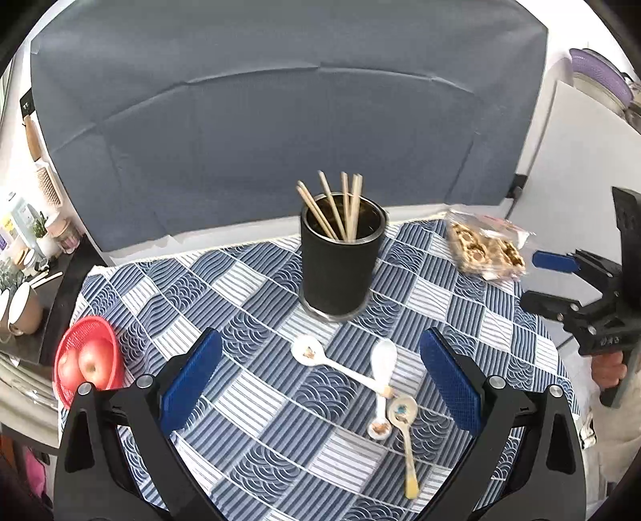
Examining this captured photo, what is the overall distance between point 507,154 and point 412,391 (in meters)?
0.62

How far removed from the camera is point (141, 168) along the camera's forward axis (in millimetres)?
350

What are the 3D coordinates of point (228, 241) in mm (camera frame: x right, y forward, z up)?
(-189, 487, 41)

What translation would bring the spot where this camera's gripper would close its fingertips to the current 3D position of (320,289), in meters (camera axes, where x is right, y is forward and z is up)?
(0.001, 0.198, -0.004)

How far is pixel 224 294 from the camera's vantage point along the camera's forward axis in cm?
39.6

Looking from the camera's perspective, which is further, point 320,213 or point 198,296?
point 198,296

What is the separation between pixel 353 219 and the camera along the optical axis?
0.32 metres

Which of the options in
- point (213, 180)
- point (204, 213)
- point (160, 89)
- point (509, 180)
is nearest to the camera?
point (160, 89)

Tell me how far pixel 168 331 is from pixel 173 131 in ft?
1.10

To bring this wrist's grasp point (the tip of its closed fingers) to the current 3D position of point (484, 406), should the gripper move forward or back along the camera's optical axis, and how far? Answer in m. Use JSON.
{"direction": "back", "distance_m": 0.074}

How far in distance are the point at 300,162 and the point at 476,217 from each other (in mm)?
395

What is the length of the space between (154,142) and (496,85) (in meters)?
0.70

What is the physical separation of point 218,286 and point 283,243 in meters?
0.15

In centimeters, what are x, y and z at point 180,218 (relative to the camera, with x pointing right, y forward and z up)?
(-29.6, 45.8, 8.9)

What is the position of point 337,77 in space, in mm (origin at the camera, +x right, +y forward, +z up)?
(29, 317, 295)

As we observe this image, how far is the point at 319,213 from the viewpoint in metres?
0.31

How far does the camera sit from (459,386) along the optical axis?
70mm

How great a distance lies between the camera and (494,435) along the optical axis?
41 millimetres

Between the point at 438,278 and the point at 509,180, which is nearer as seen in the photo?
the point at 438,278

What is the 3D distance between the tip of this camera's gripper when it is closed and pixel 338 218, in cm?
21.8

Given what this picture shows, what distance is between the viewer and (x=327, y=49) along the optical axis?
0.28 meters

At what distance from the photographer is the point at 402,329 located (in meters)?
0.36

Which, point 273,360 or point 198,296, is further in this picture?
point 198,296

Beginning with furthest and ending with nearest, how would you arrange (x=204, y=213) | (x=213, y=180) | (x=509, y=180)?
(x=509, y=180) > (x=204, y=213) > (x=213, y=180)

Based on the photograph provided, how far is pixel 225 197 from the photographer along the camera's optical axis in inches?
17.73

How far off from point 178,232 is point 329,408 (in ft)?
1.51

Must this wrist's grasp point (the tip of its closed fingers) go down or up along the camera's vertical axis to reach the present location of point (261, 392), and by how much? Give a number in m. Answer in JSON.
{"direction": "down", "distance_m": 0.142}
